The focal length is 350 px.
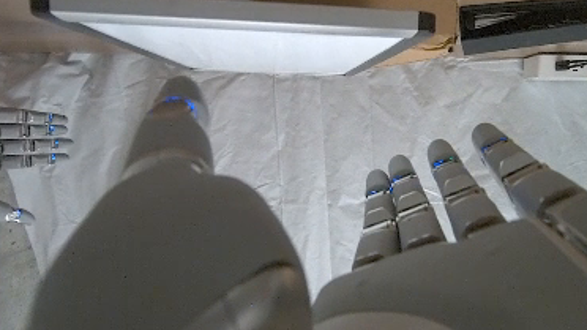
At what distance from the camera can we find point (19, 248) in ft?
3.644

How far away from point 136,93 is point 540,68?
957 mm

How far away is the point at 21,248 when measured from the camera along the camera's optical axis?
1115mm

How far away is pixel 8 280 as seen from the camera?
1.087 meters

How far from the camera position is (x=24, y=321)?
113.7cm

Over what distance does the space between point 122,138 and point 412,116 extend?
0.748m

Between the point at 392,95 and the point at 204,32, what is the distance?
0.656m

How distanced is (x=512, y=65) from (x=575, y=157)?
9.56 inches

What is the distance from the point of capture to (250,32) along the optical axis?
20.8 cm

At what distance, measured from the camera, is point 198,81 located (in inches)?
34.68

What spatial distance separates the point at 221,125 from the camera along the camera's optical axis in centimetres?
88.7

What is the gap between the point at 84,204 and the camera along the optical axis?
1028mm

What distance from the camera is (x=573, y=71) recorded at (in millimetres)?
666

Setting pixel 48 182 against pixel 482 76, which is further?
pixel 48 182

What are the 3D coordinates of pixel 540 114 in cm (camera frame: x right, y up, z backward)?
(57.2, 10.8, -74.6)

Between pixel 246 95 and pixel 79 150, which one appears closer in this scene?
pixel 246 95

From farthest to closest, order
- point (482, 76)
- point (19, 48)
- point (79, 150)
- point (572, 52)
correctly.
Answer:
point (79, 150) > point (19, 48) > point (482, 76) > point (572, 52)

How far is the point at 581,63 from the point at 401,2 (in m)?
0.548

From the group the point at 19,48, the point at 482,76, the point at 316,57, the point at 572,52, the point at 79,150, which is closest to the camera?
the point at 316,57

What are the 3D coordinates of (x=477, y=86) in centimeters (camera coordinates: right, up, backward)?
(42.8, 16.9, -76.5)

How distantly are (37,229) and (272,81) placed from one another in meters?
0.757

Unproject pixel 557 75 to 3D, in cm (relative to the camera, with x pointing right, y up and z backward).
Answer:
(55.6, 17.4, -67.4)
